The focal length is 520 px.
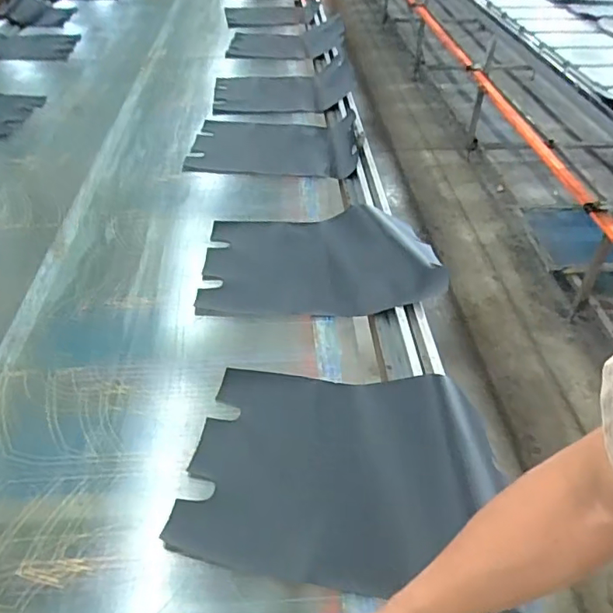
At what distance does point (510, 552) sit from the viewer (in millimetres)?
423

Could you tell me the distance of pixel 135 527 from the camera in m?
0.69

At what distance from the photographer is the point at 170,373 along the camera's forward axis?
2.870 ft

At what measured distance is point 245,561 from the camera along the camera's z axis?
2.153 ft

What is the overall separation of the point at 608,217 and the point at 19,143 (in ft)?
6.12

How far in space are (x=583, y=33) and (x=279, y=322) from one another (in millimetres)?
2174

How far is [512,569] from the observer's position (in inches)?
16.63

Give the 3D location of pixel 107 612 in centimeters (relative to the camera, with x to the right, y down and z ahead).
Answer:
(-23.0, 35.4, 60.6)

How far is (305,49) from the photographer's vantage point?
2.23 meters

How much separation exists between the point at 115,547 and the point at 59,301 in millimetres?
534

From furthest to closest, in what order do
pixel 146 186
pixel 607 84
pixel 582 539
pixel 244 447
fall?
pixel 607 84 → pixel 146 186 → pixel 244 447 → pixel 582 539

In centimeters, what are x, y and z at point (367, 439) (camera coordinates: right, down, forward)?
(9.1, 19.7, 77.1)

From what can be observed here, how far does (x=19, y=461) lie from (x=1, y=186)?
33.78 inches

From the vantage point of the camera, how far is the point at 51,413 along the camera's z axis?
0.82 meters

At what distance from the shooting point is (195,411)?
0.82 metres

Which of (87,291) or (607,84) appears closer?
(87,291)

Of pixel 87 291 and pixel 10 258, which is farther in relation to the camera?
pixel 10 258

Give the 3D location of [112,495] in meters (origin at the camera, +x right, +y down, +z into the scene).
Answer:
(-0.269, 0.262, 0.727)

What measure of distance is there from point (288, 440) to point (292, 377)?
0.12 metres

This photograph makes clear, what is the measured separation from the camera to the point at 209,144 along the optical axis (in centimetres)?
156.0

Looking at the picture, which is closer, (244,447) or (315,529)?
(315,529)

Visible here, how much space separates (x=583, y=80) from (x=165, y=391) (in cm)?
186.4

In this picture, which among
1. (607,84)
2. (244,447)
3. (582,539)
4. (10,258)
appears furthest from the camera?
(607,84)
